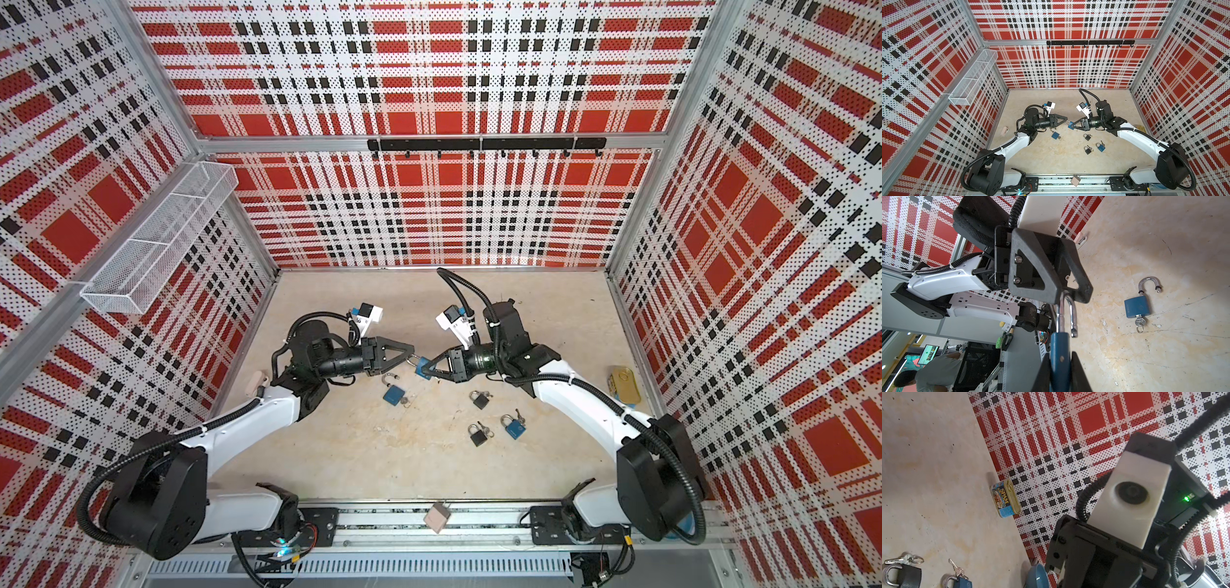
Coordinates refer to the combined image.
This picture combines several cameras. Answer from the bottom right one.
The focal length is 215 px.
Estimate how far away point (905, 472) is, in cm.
34.8
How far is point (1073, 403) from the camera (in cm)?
66.6
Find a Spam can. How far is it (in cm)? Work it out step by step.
Position in the image: (1006, 498)
Opposite edges: (1000, 482), (1011, 516)
Apparent span = √((1011 − 1000)² + (516 − 482)²) = 36 px
Actual span ≈ 9.6 cm
Depth = focal length × actual span ÷ apparent span = 215 × 9.6 ÷ 36 = 57.3 cm
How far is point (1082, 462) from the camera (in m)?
0.706
